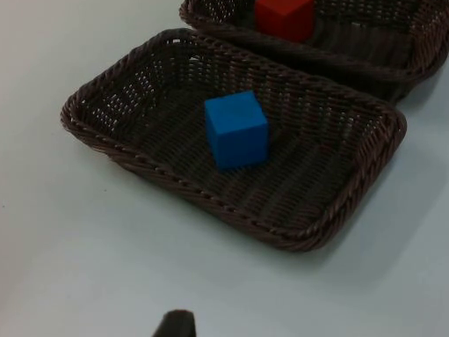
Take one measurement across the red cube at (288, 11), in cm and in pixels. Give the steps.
Physical size ≈ 7.1 cm
Edge pixels: (255, 3), (314, 19)
Apparent size = √((314 - 255)² + (19 - 3)²) = 61 px
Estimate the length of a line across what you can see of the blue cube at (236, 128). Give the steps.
Physical size ≈ 7.0 cm
Edge pixels: (229, 95), (245, 167)
Apparent size = √((245 - 229)² + (167 - 95)²) = 74 px
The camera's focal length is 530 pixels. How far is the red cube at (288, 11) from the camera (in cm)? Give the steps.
Distance = focal length · physical size / apparent size = 530 · 7.1 / 61 = 61.7 cm
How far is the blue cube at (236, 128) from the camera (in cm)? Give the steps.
Distance = focal length · physical size / apparent size = 530 · 7.0 / 74 = 50.1 cm
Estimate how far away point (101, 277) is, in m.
0.462
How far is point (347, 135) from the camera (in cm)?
52.3
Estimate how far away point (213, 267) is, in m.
0.464
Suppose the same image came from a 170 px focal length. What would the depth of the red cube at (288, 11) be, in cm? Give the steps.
Distance = focal length · physical size / apparent size = 170 · 7.1 / 61 = 19.8 cm
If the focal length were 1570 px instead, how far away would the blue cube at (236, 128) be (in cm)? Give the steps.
Distance = focal length · physical size / apparent size = 1570 · 7.0 / 74 = 148.5 cm
